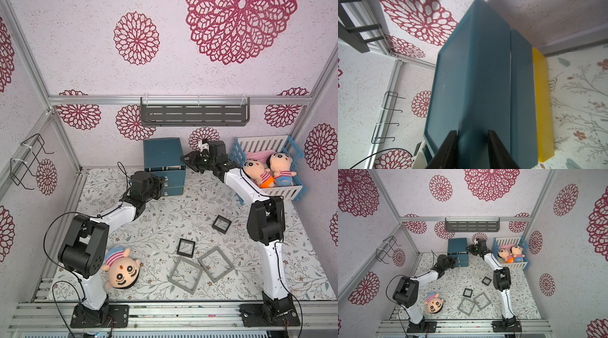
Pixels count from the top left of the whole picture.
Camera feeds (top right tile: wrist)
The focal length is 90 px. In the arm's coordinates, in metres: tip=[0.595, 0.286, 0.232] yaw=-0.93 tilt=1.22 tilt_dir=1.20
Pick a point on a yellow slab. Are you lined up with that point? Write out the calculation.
Yellow slab: pixel (542, 102)
Going straight down, the gripper lands at: (472, 136)
Gap right in the picture ≈ 0.019 m
Gap up in the picture ≈ 0.053 m
Picture right, in the arm's axes = (cos(yaw), sin(yaw)) = (cos(-0.93), sin(-0.93)) = (0.598, -0.802)
Picture up, in the arm's axes = (-sin(yaw), cos(yaw)) = (0.802, 0.598)
Move = gap right × picture right + gap up × picture up = 0.019 × (0.598, -0.802) + 0.053 × (0.802, 0.598) = (0.054, 0.016) m
Goal = tip + move = (0.595, 0.286) + (0.054, 0.016) = (0.649, 0.302) m
Length of the move = √(0.054² + 0.016²) = 0.056 m
Lined up (within 0.02 m)? 0.056 ≥ 0.02, so no
